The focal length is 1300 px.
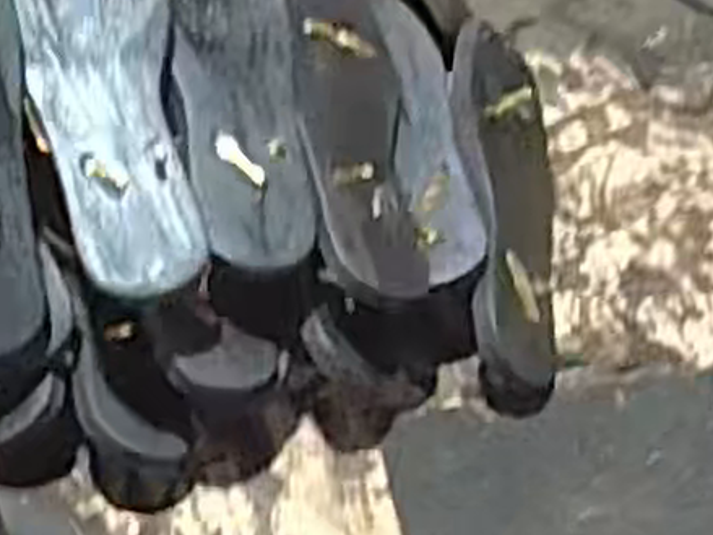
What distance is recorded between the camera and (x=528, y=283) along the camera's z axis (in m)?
0.715

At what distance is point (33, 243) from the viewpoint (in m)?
0.629

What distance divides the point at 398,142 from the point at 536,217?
0.109 meters

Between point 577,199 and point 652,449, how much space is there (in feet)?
0.556

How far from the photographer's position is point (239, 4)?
0.704 m

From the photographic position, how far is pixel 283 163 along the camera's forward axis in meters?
0.661

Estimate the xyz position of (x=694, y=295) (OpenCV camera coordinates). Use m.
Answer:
(0.191, 0.016, 0.758)

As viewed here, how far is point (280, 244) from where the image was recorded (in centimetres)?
64.6

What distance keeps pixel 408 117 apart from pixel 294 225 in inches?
5.15

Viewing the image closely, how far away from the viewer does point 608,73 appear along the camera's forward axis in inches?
34.24

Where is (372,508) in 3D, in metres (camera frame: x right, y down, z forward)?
(0.008, 0.127, 0.687)

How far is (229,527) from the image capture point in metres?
0.668

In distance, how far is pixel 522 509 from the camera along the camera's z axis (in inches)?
27.20

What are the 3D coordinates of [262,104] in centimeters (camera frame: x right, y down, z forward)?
(-5.0, -8.5, 67.6)

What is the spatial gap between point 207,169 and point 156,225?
0.146ft

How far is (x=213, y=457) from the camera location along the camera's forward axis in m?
0.690

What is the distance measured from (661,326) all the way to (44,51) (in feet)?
1.217

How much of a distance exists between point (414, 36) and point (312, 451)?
0.850 ft
